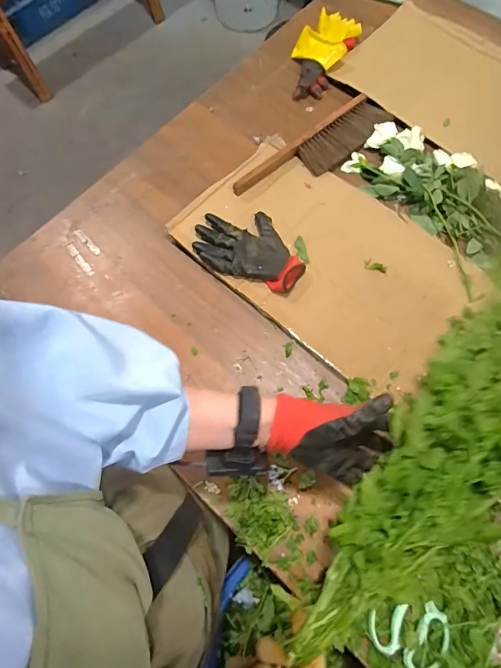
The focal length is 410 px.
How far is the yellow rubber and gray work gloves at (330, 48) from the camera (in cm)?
91.3
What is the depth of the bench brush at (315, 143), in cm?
80.5
